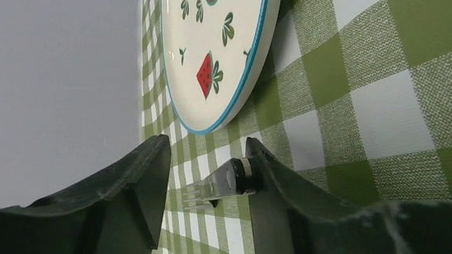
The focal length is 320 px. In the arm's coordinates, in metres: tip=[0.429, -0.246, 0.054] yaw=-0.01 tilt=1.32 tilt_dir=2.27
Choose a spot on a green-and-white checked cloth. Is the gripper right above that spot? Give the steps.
Green-and-white checked cloth: at (362, 99)
Going straight down, the gripper lands at: (279, 137)
Error right in the picture: about 0.053 m
Error up in the picture: about 0.022 m
Picture right, in the arm's axes = (cos(yaw), sin(yaw)) = (cos(-0.01), sin(-0.01)) = (1.000, -0.010)
Picture up, in the arm's axes = (-sin(yaw), cos(yaw)) = (0.010, 1.000)
Move = error right * picture right + error up * picture up = 0.053 * (1.000, -0.010) + 0.022 * (0.010, 1.000) = (0.053, 0.021) m
Target = tip + move = (0.429, -0.246) + (0.053, 0.021) = (0.482, -0.225) m
Distance to move = sqrt(0.053^2 + 0.021^2) = 0.057 m
Lined up (within 0.02 m)? 0.057 >= 0.02, so no
